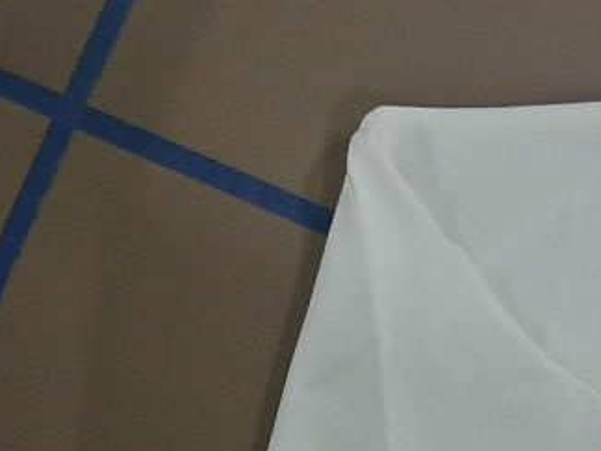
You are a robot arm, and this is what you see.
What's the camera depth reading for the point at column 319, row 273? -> 324 mm
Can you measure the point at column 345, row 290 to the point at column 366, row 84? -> 80 mm
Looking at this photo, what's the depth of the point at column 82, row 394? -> 313 mm
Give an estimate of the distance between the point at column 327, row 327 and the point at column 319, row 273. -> 20 mm
